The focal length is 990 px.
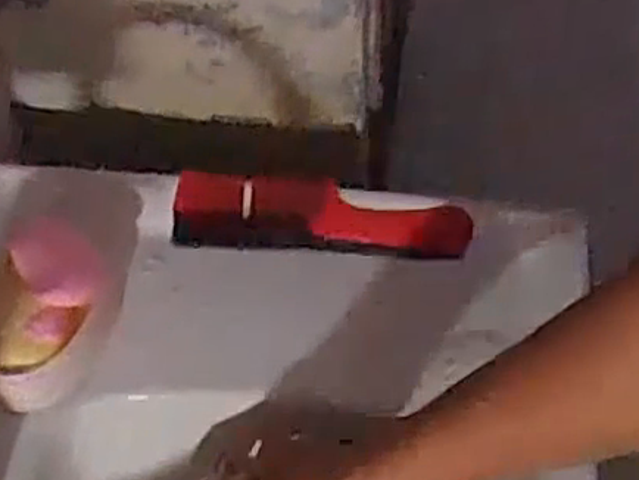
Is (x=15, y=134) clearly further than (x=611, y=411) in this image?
Yes

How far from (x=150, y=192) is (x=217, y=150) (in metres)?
0.115

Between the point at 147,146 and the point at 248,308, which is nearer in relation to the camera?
the point at 248,308

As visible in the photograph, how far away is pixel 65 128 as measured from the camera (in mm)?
815

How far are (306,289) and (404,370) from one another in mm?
91

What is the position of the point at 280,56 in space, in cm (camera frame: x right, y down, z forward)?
(-3.0, -13.8, 74.2)

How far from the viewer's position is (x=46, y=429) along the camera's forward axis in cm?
64.1

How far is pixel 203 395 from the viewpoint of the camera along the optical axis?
0.661 meters

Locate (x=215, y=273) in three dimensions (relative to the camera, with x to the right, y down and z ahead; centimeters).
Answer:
(-7.3, 2.3, 69.7)

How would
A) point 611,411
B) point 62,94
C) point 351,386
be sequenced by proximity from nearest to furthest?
point 611,411, point 351,386, point 62,94

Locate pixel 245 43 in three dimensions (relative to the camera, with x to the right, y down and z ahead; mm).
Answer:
(-55, -146, 732)

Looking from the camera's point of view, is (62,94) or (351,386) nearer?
(351,386)

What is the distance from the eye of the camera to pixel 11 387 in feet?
2.063

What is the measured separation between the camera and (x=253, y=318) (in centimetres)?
69.0

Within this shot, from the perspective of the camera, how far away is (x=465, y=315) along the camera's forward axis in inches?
26.22

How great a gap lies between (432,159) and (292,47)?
4.342ft

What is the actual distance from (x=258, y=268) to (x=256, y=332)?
0.045m

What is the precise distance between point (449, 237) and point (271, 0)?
0.208m

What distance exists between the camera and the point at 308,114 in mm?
791

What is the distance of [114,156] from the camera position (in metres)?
0.834

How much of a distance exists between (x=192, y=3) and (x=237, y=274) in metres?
0.196

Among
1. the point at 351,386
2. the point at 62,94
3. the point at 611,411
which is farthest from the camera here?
the point at 62,94

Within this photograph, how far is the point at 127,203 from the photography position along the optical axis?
2.368 feet
